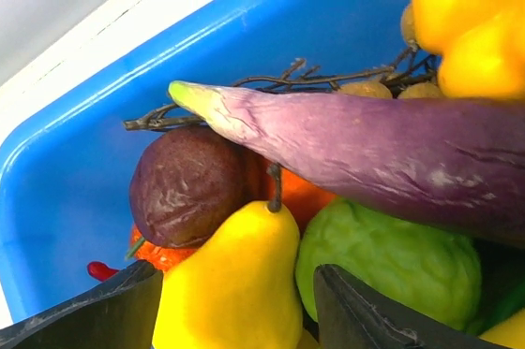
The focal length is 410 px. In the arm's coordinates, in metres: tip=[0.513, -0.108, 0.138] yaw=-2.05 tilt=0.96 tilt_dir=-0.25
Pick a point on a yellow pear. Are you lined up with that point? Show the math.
Yellow pear: pixel (228, 322)
Where the gripper would land if it went straight down: (241, 271)
Offset right in the picture ≈ -0.006 m
Offset up in the picture ≈ -0.020 m
Picture right, in the arm's axes = (cos(yaw), sin(yaw)) = (cos(-2.05), sin(-2.05)) = (-0.461, -0.887)
Picture up, in the arm's axes = (-sin(yaw), cos(yaw)) = (0.887, -0.461)
Move = offset right × picture right + offset up × picture up = -0.006 × (-0.461, -0.887) + (-0.020) × (0.887, -0.461) = (-0.015, 0.015) m
Target = tip + move = (0.513, -0.108) + (-0.015, 0.015) = (0.498, -0.093) m
Length of the move = √((-0.015)² + 0.015²) = 0.021 m
Lined up (within 0.02 m)? 0.021 ≥ 0.02, so no
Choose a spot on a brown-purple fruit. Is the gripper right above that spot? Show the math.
Brown-purple fruit: pixel (195, 181)
Where the gripper would land if it went straight down: (241, 271)
Offset right in the picture ≈ -0.021 m
Offset up in the picture ≈ 0.035 m
Picture right, in the arm's axes = (cos(yaw), sin(yaw)) = (cos(-2.05), sin(-2.05)) = (-0.461, -0.887)
Picture up, in the arm's axes = (-sin(yaw), cos(yaw)) = (0.887, -0.461)
Move = offset right × picture right + offset up × picture up = -0.021 × (-0.461, -0.887) + 0.035 × (0.887, -0.461) = (0.041, 0.002) m
Target = tip + move = (0.513, -0.108) + (0.041, 0.002) = (0.554, -0.106) m
Length of the move = √(0.041² + 0.002²) = 0.041 m
Lined up (within 0.02 m)? 0.041 ≥ 0.02, so no
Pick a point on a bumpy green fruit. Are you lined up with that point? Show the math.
Bumpy green fruit: pixel (413, 259)
Where the gripper would land if it went straight down: (241, 271)
Offset right in the picture ≈ 0.062 m
Offset up in the picture ≈ 0.005 m
Picture right, in the arm's axes = (cos(yaw), sin(yaw)) = (cos(-2.05), sin(-2.05)) = (-0.461, -0.887)
Picture up, in the arm's axes = (-sin(yaw), cos(yaw)) = (0.887, -0.461)
Move = offset right × picture right + offset up × picture up = 0.062 × (-0.461, -0.887) + 0.005 × (0.887, -0.461) = (-0.024, -0.057) m
Target = tip + move = (0.513, -0.108) + (-0.024, -0.057) = (0.489, -0.165) m
Length of the move = √((-0.024)² + (-0.057)²) = 0.062 m
Lined up (within 0.02 m)? 0.062 ≥ 0.02, so no
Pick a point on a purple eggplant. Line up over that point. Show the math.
Purple eggplant: pixel (516, 173)
Where the gripper would land if it went straight down: (241, 271)
Offset right in the picture ≈ 0.084 m
Offset up in the picture ≈ 0.029 m
Picture right, in the arm's axes = (cos(yaw), sin(yaw)) = (cos(-2.05), sin(-2.05)) = (-0.461, -0.887)
Picture up, in the arm's axes = (-sin(yaw), cos(yaw)) = (0.887, -0.461)
Move = offset right × picture right + offset up × picture up = 0.084 × (-0.461, -0.887) + 0.029 × (0.887, -0.461) = (-0.013, -0.088) m
Target = tip + move = (0.513, -0.108) + (-0.013, -0.088) = (0.500, -0.196) m
Length of the move = √((-0.013)² + (-0.088)²) = 0.089 m
Lined up to begin with (within 0.02 m)? 0.089 ≥ 0.02, so no
